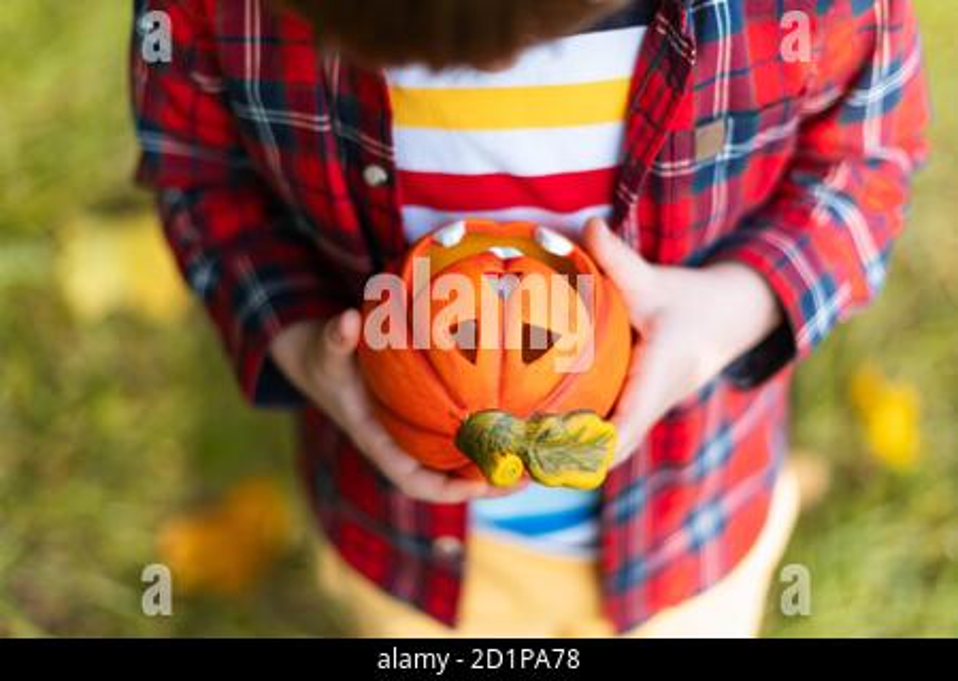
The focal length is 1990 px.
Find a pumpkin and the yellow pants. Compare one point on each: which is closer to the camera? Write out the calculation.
Pumpkin: at (499, 354), depth: about 85.1 cm
Yellow pants: at (567, 590), depth: about 109.4 cm
Depths: 85.1 < 109.4
Closer: pumpkin
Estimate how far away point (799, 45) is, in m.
0.92
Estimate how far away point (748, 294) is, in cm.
98.8
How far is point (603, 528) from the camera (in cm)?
106.1
